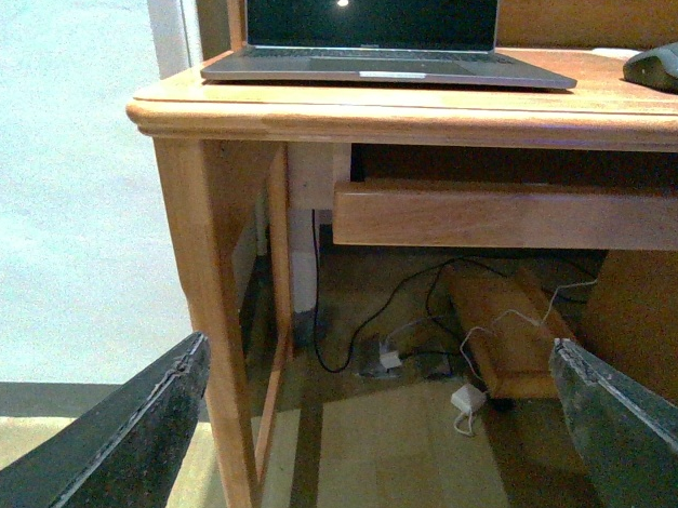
- farthest of the spot at (481, 226) and the white adapter located at (468, 401): white adapter located at (468, 401)
- camera proximity the spot at (576, 244) vs the spot at (377, 385): spot at (576, 244)
- the spot at (177, 253) or the spot at (385, 37) nearer camera: spot at (177, 253)
